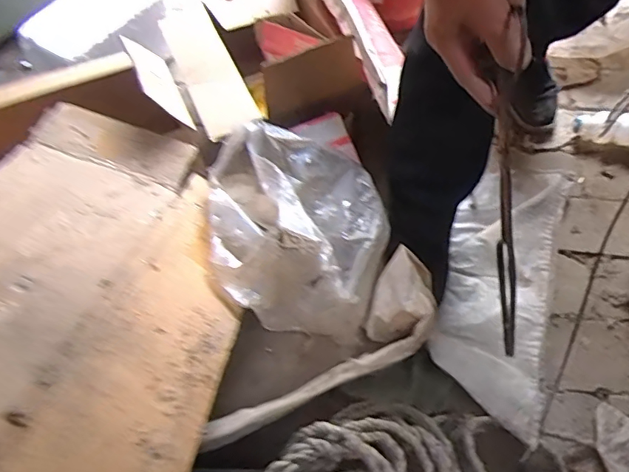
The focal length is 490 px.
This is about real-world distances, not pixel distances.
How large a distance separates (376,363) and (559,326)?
379mm

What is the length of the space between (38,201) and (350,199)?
0.42 m

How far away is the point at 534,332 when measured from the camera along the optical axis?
2.404ft

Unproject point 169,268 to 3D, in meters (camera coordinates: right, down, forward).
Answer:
(-0.184, 0.041, 0.624)

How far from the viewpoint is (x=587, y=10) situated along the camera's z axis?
0.76 m

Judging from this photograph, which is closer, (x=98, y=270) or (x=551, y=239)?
(x=98, y=270)

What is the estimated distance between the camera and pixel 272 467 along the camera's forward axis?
0.53m

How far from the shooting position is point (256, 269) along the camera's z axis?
2.168 feet

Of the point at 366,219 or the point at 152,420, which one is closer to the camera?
the point at 152,420

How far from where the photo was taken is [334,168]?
2.498 feet

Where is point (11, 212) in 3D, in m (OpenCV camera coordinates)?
(-0.360, -0.028, 0.584)

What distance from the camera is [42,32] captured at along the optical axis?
967 millimetres

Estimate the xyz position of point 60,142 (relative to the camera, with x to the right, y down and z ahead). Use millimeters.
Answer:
(-369, -136, 712)

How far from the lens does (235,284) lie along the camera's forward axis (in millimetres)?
647

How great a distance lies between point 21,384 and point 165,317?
0.17 m

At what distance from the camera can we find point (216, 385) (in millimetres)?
546

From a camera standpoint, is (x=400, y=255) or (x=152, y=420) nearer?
(x=152, y=420)

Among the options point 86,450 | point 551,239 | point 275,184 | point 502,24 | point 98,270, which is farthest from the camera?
point 551,239

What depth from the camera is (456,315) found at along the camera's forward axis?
2.533ft

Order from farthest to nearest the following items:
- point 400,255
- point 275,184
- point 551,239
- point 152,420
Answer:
point 551,239 → point 275,184 → point 400,255 → point 152,420

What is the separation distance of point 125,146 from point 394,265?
17.38 inches

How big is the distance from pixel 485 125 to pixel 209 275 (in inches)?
17.27

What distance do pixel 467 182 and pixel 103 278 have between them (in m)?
0.52
